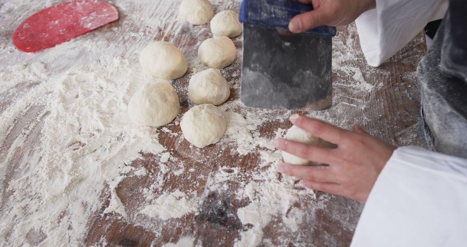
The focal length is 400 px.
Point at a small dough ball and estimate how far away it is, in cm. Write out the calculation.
Pixel: (304, 139)
Edge pixels: (282, 151), (334, 144)
Size in pixels = √((334 - 282)² + (151 - 144)²) = 52 px
Real size ≈ 6.8 cm
Depth = focal length × real size / size in pixels = 400 × 6.8 / 52 = 52.3 cm
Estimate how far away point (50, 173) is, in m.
0.55
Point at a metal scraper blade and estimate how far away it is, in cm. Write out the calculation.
Pixel: (285, 69)
Edge pixels: (243, 54), (331, 86)
Size in pixels = √((331 - 243)² + (86 - 54)²) = 94 px
Real size ≈ 12.3 cm
Depth = focal length × real size / size in pixels = 400 × 12.3 / 94 = 52.3 cm
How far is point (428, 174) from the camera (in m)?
0.42
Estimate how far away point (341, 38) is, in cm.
71.6
